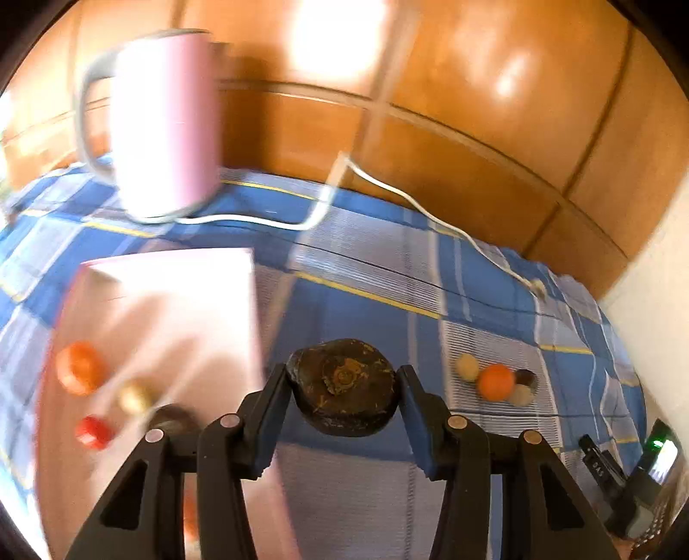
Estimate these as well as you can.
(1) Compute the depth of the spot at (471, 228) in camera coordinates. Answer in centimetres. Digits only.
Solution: 44.2
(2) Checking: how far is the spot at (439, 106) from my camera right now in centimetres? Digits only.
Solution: 29.7
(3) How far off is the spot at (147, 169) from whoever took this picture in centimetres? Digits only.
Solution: 21.2
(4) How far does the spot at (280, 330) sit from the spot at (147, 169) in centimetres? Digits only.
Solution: 24.2
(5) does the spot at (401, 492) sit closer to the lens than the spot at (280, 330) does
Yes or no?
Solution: yes
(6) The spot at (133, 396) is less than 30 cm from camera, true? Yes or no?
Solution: yes
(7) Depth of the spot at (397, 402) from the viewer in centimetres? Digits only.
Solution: 10.0
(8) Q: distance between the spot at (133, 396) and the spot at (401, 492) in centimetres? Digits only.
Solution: 20.0
